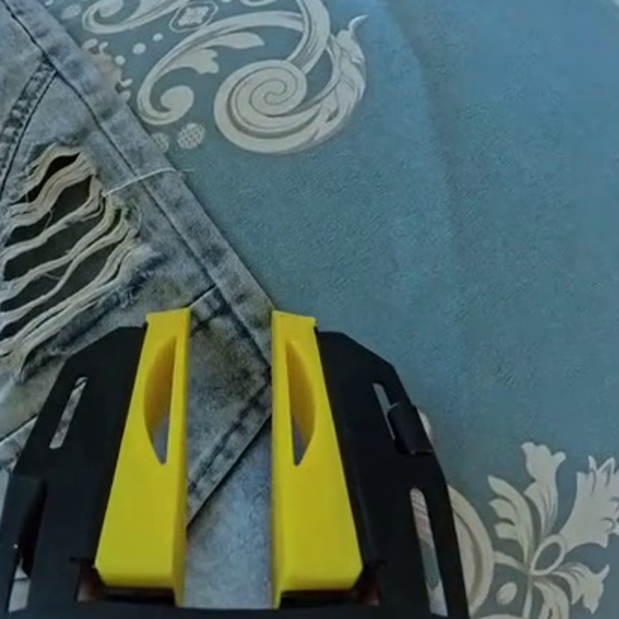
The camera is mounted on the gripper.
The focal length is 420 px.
Camera distance of the surface at column 275, row 68? Report lengths in centimeters.

23.6

The surface at column 233, row 173 is how far from the camera? Report lengths in centimeters.

22.0

Need depth of the surface at column 472, row 126 from the camera. Report lengths in centimeters.

24.4

Measure the straight-line distance from the surface at column 256, row 428 to the surface at column 233, row 173. Report lengths in centimeters.

13.4

What's the depth to the surface at column 256, row 428? Report lengths in centimeters.

19.9

I need to know if the surface at column 392, row 310 is closer than 9cm to the camera.

no

Tell me if the surface at column 256, row 197 is beyond 47cm from the camera.

no

Give me the depth of the surface at column 489, row 562. Report lengths in centimeters.

20.3

